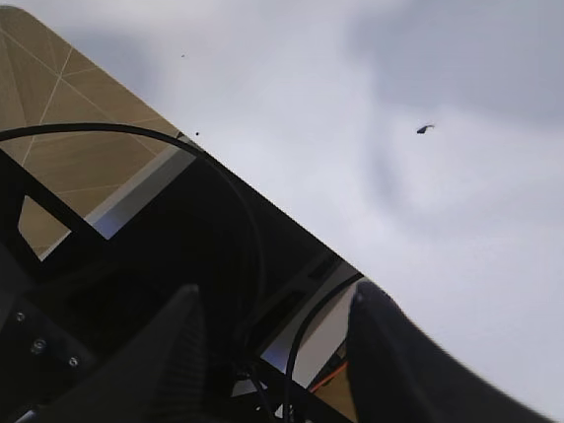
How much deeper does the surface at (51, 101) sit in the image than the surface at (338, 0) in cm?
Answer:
106.0 cm
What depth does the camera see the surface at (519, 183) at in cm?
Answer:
25.4 cm
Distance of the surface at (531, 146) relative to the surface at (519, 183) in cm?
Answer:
2.0 cm
